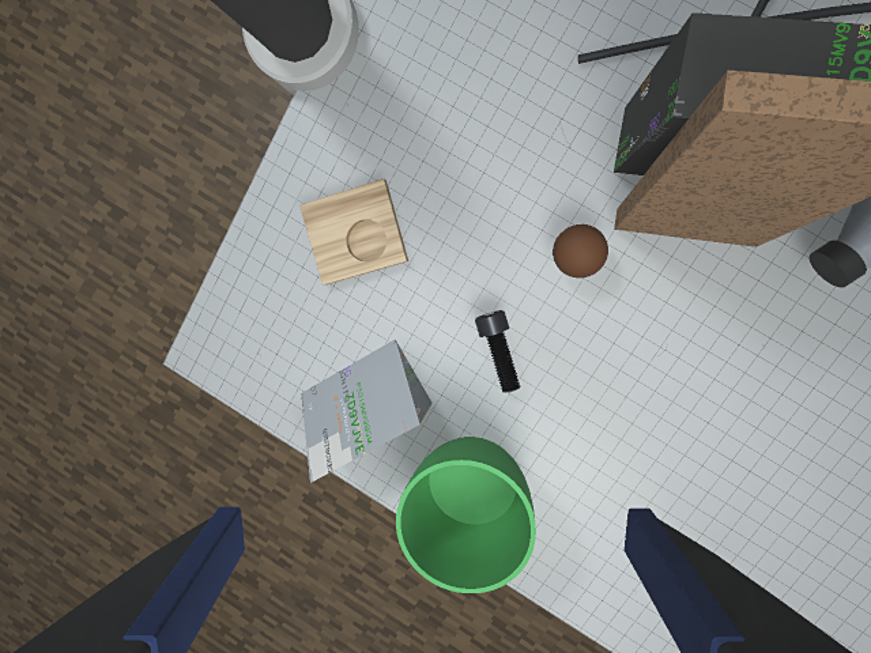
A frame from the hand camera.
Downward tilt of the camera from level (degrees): 79
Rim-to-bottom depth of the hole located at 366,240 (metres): 0.007
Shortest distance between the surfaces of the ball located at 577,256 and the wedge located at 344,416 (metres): 0.143
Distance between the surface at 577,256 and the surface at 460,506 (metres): 0.227
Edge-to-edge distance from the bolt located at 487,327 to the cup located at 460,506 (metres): 0.040
